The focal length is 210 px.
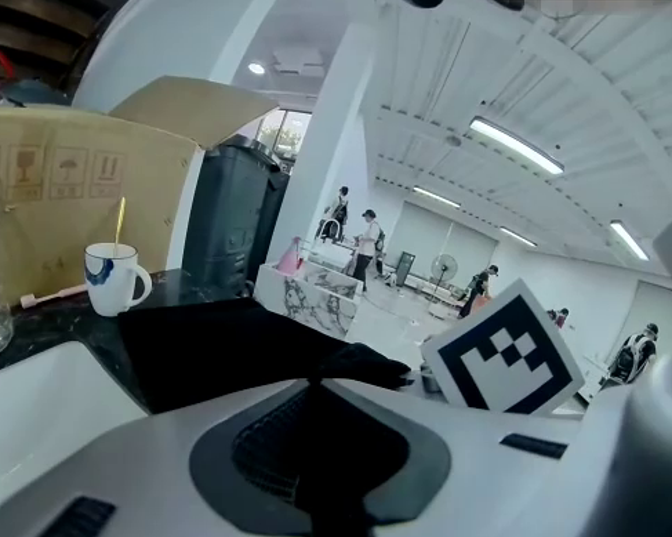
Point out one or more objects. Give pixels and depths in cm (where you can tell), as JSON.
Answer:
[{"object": "cardboard box", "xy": [46, 164]}, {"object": "dark bin", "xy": [231, 220], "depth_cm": 90.8}, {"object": "mug", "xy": [116, 280]}]

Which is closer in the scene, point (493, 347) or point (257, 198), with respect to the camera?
point (493, 347)

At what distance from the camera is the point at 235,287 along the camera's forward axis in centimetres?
113.9

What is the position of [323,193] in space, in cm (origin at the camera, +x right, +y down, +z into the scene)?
(-7.7, -48.9, 132.4)

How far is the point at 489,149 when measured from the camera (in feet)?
7.958

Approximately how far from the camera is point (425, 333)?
308.6cm

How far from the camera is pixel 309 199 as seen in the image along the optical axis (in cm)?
129.3

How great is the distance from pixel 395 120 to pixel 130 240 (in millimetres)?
3245

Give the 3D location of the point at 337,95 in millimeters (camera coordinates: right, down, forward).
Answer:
(28, -1140, 1160)

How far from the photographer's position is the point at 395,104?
91.26 inches

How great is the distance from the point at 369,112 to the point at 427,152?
1329mm

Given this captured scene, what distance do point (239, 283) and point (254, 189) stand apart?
0.559 meters

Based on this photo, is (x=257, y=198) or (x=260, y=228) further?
(x=260, y=228)

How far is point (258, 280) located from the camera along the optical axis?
0.864m

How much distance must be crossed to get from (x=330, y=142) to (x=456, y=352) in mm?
1408

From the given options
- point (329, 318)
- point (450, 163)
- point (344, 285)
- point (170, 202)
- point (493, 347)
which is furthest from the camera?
point (450, 163)

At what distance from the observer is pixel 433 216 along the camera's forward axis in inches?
176.86

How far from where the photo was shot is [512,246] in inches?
168.46
